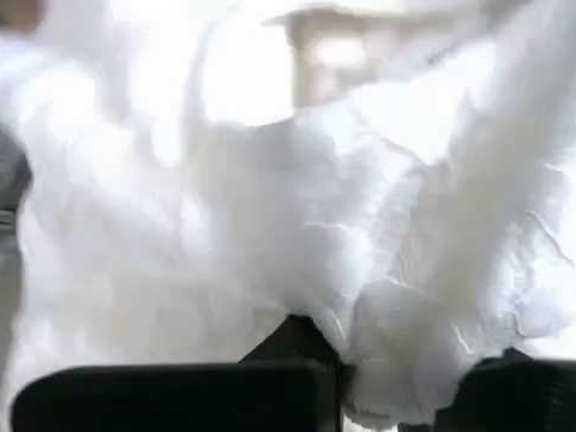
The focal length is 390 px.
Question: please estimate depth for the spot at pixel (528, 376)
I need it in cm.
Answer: About 3.6 cm.

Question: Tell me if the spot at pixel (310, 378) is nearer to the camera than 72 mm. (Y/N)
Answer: Y.

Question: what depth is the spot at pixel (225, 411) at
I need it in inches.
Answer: About 1.4 in.

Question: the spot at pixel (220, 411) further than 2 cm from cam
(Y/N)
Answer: Y.

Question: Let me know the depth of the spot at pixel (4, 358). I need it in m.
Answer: About 0.248 m.

